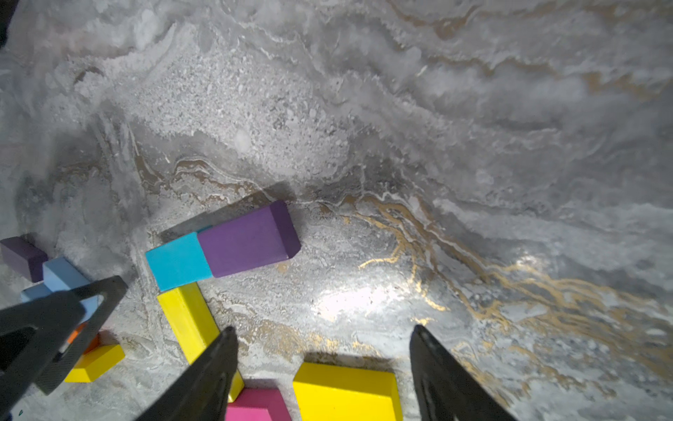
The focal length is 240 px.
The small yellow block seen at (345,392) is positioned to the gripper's right.
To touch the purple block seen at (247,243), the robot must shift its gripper 4.6 centimetres left, 1.0 centimetres up and 4.9 centimetres forward.
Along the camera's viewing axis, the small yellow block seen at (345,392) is 13.4 centimetres out.
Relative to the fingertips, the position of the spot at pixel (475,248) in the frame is higher.
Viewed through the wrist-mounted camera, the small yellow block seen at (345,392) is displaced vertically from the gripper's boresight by 6.0 centimetres down.
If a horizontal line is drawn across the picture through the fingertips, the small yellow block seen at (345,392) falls below it.
